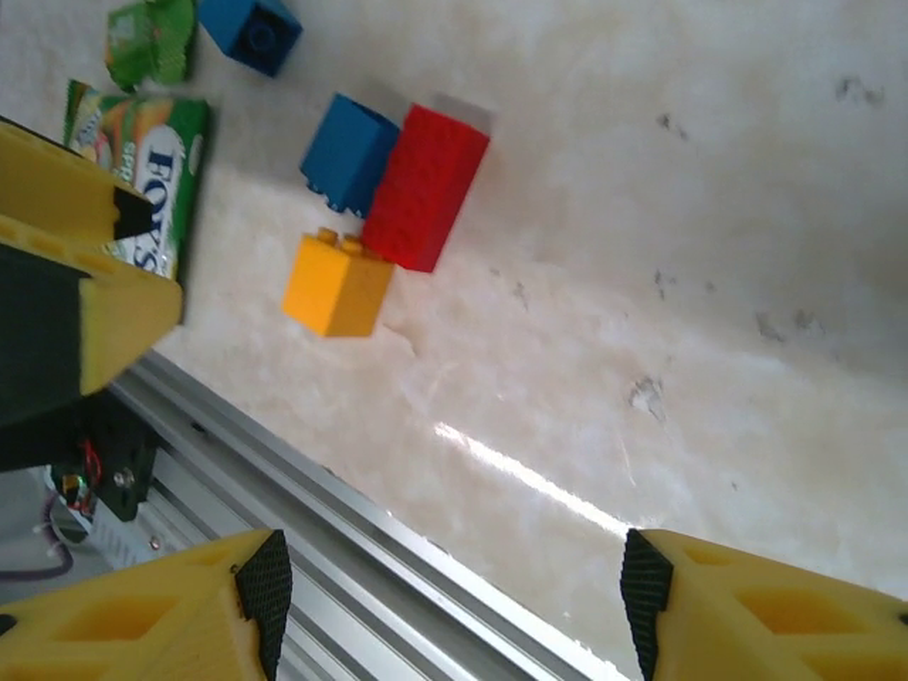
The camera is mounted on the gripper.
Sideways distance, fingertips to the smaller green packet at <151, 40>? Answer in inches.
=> My estimate is 7.4 inches to the left.
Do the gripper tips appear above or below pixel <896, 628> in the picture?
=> The gripper tips appear above pixel <896, 628> in the picture.
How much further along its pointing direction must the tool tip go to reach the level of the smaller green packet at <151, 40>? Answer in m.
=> 0.325 metres.
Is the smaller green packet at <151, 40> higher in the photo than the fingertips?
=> Yes.
